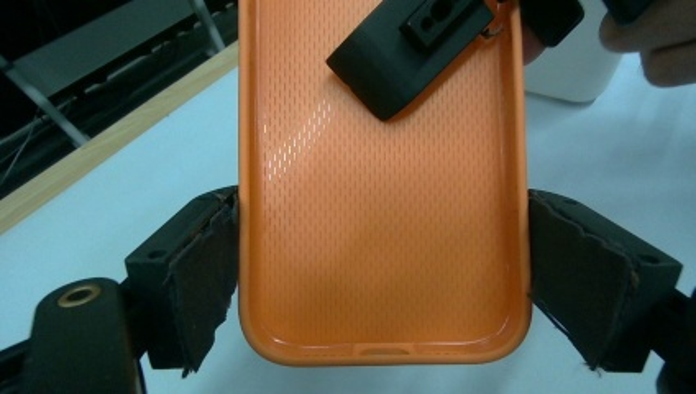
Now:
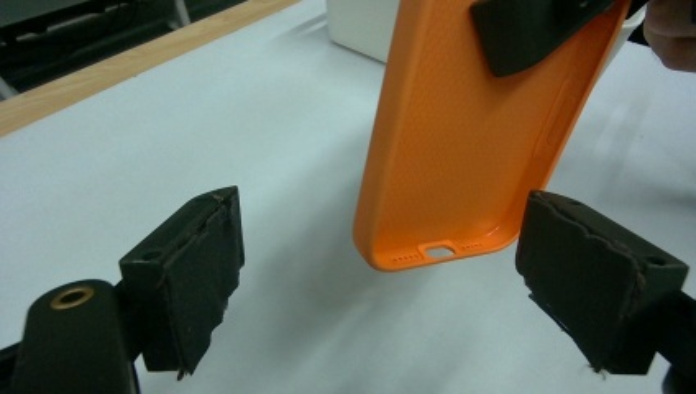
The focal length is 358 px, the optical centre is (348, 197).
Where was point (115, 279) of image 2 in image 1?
hidden
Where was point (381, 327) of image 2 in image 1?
hidden
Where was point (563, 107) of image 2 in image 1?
moved
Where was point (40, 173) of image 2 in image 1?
[95, 219]
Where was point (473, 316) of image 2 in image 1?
hidden
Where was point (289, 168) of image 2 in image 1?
hidden
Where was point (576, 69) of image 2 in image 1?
moved
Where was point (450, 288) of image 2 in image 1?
hidden
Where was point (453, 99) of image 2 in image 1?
moved
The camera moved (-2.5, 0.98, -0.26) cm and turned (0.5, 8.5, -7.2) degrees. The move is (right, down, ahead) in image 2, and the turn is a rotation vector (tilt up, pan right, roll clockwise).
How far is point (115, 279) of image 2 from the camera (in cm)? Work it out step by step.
In image 1: hidden, so can't triangulate
Depth by eye ~ 21.5 cm
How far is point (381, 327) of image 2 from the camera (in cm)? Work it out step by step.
In image 1: hidden, so can't triangulate
Depth by eye ~ 20.0 cm
